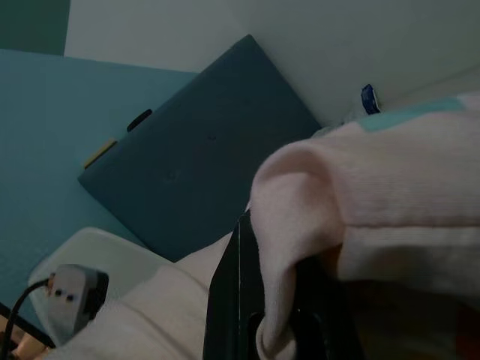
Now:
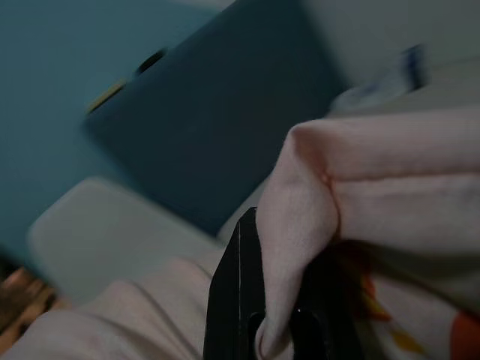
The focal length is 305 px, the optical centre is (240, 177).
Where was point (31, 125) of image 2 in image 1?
[31, 184]
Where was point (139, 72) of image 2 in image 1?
[130, 129]
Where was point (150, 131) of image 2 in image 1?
[141, 180]
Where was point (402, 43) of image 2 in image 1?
[360, 81]
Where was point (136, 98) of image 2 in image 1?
[126, 151]
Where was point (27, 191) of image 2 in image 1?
[26, 247]
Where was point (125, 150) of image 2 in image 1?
[118, 199]
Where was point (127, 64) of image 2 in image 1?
[118, 123]
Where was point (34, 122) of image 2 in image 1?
[33, 181]
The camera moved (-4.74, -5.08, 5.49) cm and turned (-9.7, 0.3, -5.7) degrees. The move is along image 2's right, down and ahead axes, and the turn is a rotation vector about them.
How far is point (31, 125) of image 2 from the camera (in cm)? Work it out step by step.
In image 1: (31, 184)
Lens distortion: small
Corrected for the turn = (31, 184) rotated by (9.7, -0.3, 5.7) degrees = (28, 111)
Disparity in y = 111 - 125 = -14 px
Pixels from centre = 111 - 177 = -66 px
Depth = (focal length * move down - pixels from centre * move ahead) / disparity = (305 * (-5.08) - (-66) * 5.49) / (-14) = (-1549.4 - (-362.34)) / (-14) = -1187.06 / (-14) = 84.8 cm
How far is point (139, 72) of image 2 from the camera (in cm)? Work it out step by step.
In image 1: (130, 129)
Lens distortion: small
Corrected for the turn = (130, 129) rotated by (9.7, -0.3, 5.7) degrees = (131, 62)
Disparity in y = 62 - 72 = -10 px
Pixels from centre = 62 - 177 = -115 px
Depth = (focal length * move down - pixels from centre * move ahead) / disparity = (305 * (-5.08) - (-115) * 5.49) / (-10) = (-1549.4 - (-631.35)) / (-10) = -918.05 / (-10) = 91.8 cm
